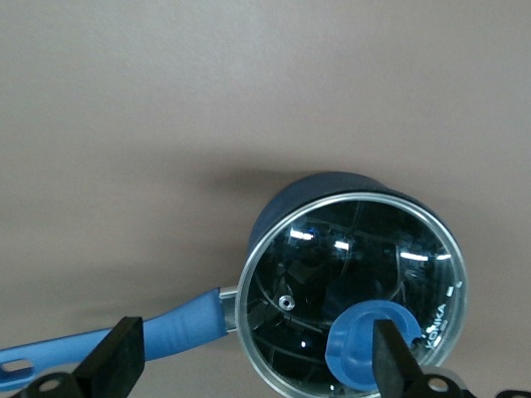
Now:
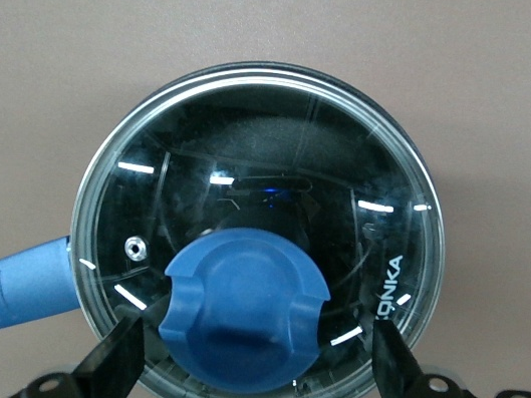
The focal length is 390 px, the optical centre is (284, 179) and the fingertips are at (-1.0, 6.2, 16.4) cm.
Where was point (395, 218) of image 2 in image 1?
[430, 265]
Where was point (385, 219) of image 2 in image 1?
[423, 266]
